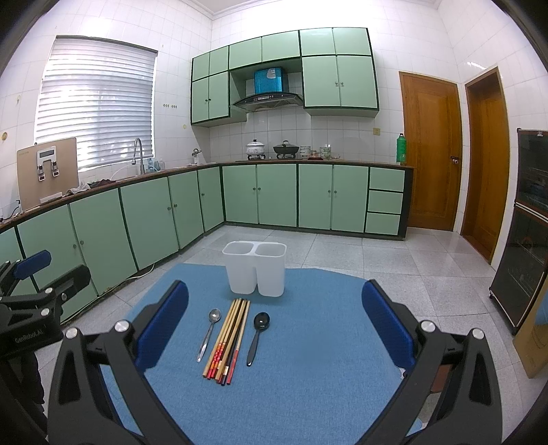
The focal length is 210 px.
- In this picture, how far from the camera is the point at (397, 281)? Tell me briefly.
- From the viewpoint of this photo, the point at (397, 281) is 133.3 centimetres away.
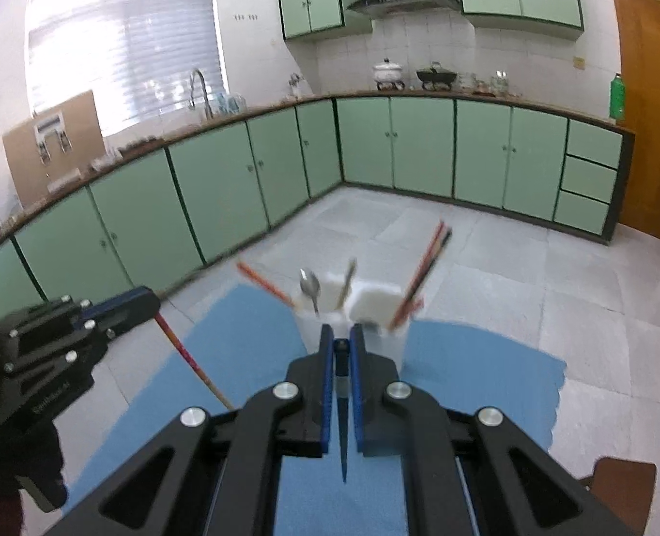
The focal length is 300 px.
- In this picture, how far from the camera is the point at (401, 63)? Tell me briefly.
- From the viewpoint of this photo, the point at (401, 63) is 201.0 centimetres away.
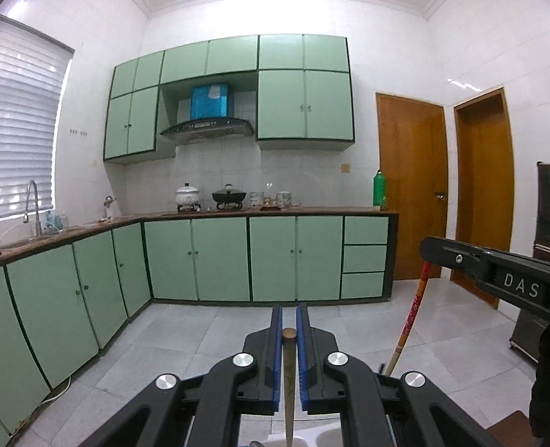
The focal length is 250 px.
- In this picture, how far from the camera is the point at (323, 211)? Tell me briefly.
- From the viewpoint of this photo, the point at (323, 211) is 188.3 centimetres away.
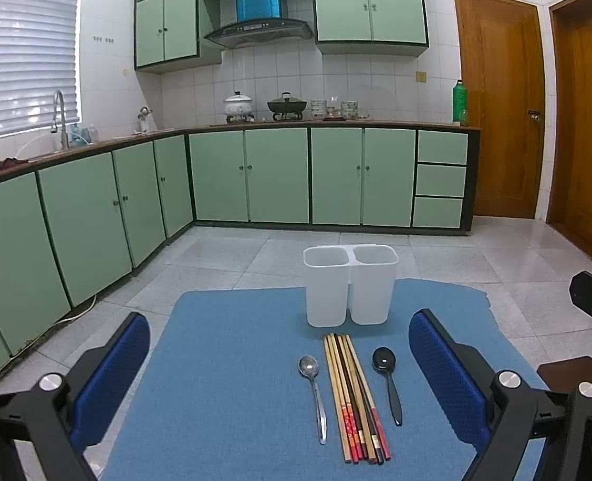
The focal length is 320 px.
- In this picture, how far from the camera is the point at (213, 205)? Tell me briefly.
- From the viewpoint of this photo, the point at (213, 205) is 245.7 centimetres away.
